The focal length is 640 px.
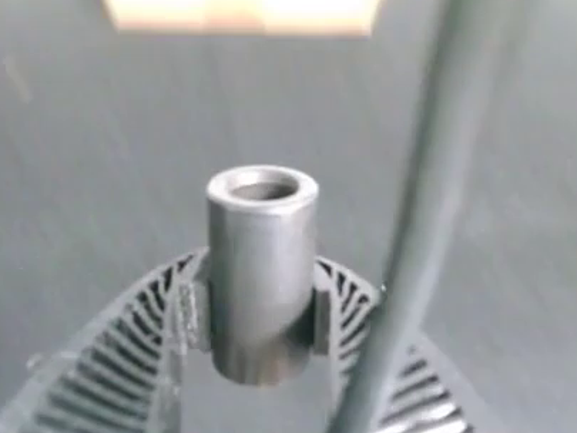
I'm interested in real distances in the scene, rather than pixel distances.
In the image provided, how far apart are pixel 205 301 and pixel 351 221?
22.7cm

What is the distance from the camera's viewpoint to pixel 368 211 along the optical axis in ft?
1.119

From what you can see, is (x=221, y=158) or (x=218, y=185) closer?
(x=218, y=185)

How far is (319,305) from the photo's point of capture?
11.3 cm

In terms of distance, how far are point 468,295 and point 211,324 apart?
23.2cm

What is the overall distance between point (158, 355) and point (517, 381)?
243 mm

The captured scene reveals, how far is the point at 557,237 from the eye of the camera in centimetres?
35.9

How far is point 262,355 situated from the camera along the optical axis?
112mm

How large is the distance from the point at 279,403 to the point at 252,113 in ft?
0.547

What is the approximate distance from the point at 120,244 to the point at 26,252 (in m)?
0.040

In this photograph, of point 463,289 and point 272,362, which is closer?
point 272,362

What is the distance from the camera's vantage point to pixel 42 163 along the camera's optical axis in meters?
0.316

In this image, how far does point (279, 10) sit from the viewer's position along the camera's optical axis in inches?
16.78

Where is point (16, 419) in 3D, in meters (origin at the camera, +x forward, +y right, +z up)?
(0.083, -0.034, -0.025)

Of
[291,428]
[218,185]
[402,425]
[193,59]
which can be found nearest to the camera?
[402,425]

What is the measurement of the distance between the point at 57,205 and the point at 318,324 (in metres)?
0.224

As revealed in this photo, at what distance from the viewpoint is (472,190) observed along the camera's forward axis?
367 millimetres

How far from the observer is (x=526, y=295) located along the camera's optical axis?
1.081ft

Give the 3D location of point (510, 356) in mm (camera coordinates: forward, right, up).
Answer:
(306, 104, -66)

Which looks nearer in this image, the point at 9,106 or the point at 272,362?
the point at 272,362

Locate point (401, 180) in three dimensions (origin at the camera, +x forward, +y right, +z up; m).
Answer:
(0.358, 0.063, 0.020)

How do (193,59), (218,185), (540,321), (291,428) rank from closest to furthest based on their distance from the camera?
1. (218,185)
2. (291,428)
3. (540,321)
4. (193,59)

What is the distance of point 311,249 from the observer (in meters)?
0.109
